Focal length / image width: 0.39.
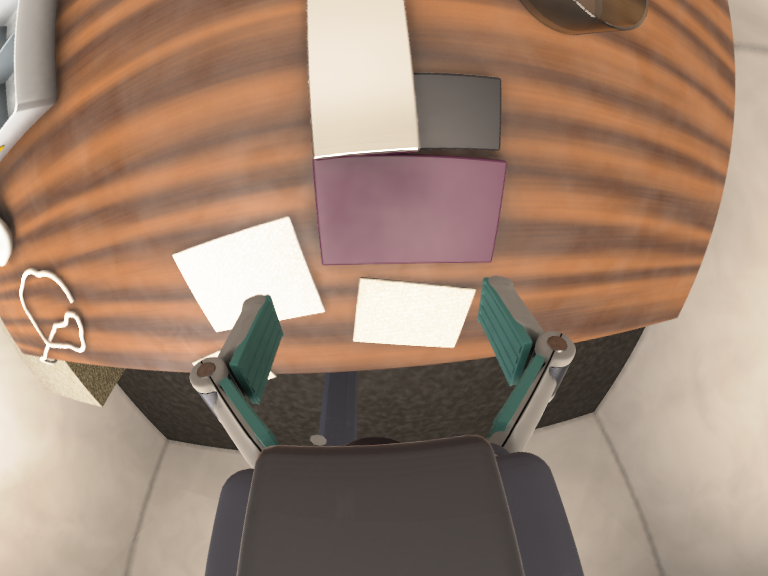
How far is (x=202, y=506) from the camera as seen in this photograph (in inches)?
57.15

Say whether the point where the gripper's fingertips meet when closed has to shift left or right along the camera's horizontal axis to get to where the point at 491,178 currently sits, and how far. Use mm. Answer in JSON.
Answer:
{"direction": "right", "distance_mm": 76}

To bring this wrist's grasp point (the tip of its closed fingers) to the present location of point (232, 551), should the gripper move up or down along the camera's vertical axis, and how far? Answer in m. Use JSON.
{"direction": "down", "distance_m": 0.038}

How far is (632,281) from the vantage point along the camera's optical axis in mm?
257

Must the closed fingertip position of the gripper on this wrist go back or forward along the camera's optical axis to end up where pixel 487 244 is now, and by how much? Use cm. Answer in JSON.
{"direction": "forward", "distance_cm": 7.5}

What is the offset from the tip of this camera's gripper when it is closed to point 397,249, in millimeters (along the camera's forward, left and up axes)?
(75, -12, 36)

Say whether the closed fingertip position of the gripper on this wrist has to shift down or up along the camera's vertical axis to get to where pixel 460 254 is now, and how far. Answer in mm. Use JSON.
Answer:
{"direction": "up", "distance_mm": 34}

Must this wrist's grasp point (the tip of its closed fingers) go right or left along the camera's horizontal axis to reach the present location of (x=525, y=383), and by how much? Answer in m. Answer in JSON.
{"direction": "right", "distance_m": 0.045}

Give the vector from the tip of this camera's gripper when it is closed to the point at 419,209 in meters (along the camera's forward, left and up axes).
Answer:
(0.059, -0.027, 0.062)

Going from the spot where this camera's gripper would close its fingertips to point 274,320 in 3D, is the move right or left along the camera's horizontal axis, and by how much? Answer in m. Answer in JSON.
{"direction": "left", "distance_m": 0.048}

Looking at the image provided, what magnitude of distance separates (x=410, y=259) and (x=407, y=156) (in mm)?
74

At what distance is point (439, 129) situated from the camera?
0.535 feet

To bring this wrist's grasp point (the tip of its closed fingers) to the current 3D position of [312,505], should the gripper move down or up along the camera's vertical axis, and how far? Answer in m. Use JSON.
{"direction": "down", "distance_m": 0.016}

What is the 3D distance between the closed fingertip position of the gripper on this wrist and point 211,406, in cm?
8.3

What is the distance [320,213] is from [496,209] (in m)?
0.123

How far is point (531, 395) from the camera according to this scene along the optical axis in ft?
0.246

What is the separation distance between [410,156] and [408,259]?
7.4 cm

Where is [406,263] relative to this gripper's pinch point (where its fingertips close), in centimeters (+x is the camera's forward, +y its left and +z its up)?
(8.3, -1.9, 2.7)

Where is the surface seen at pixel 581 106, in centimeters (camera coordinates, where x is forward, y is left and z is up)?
(16.4, -15.2, 13.9)

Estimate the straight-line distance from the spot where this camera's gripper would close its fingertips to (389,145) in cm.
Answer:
8.8
